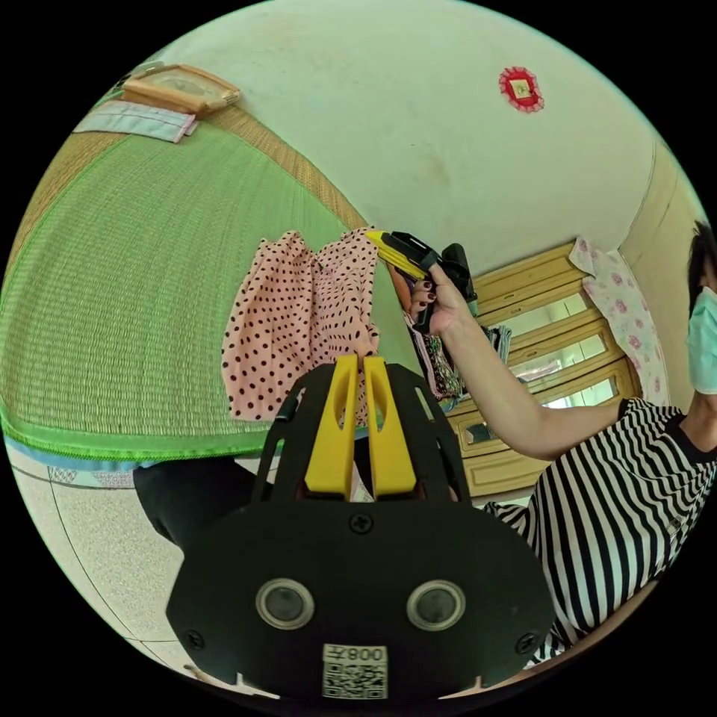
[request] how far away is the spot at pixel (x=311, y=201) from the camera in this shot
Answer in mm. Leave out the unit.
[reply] 754
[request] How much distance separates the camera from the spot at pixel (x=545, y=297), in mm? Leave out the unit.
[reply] 1887
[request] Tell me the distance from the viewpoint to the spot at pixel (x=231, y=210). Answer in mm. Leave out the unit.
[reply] 381
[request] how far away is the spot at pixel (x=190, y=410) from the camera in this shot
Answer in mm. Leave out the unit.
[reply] 237
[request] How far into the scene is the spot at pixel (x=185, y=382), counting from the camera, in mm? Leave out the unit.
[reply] 244
